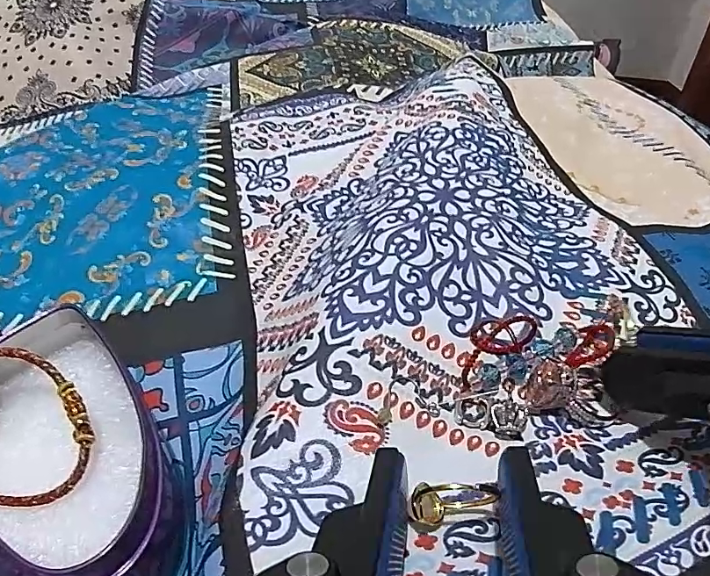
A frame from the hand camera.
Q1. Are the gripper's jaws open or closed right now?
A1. Open, with a gap between them

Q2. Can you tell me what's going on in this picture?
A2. A gripper is positioned around a gold-colored ring on a colorful patchwork-patterned cloth, with a pile of jewelry nearby and a bracelet on white padding in a purple container.

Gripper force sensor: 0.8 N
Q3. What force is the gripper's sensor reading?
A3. 0.8 N

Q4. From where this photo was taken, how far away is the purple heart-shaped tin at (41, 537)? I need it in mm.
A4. 120 millimeters

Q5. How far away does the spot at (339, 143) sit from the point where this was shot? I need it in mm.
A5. 292 millimeters

